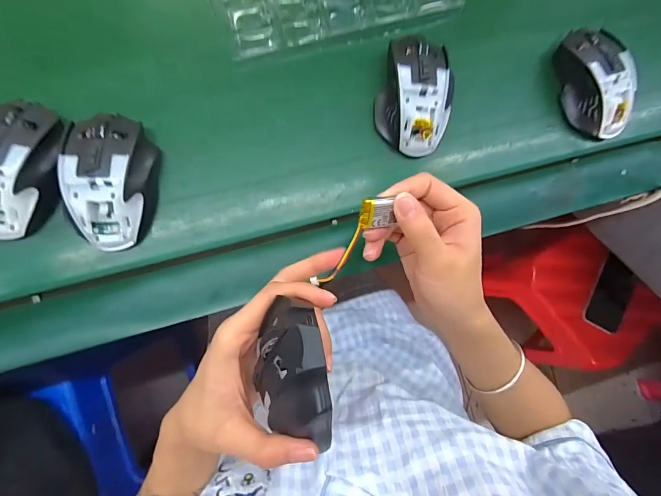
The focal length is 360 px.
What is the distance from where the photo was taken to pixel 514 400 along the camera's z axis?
35.1cm

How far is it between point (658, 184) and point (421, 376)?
0.346 m

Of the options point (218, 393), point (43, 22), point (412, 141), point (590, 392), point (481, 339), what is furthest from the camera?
point (590, 392)

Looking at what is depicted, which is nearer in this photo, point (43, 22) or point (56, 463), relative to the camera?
point (56, 463)

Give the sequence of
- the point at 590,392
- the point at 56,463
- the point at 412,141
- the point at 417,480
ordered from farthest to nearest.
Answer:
the point at 590,392 > the point at 56,463 > the point at 412,141 > the point at 417,480

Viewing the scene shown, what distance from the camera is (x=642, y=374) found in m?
1.201

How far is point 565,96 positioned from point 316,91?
0.892 ft

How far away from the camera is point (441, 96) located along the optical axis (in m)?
0.336

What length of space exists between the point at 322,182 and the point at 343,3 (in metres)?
0.186

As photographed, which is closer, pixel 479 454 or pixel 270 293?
pixel 270 293

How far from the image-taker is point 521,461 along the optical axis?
267 mm

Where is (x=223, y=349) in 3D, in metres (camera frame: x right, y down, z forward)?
(-0.066, 0.062, 0.221)

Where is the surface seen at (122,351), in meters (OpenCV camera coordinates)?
(-0.353, 0.176, 0.611)

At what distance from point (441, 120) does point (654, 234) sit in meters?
0.361

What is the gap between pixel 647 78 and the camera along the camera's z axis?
3.294ft

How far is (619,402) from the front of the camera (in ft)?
4.185

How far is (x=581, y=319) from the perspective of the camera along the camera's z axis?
70.5 centimetres

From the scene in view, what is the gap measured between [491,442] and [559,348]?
0.625 m

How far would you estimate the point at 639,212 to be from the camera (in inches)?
19.02

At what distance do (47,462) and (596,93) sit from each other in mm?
763

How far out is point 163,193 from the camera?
0.337 meters

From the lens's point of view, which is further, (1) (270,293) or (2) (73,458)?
(2) (73,458)

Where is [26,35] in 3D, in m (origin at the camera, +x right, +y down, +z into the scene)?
(-0.456, -0.318, 0.535)
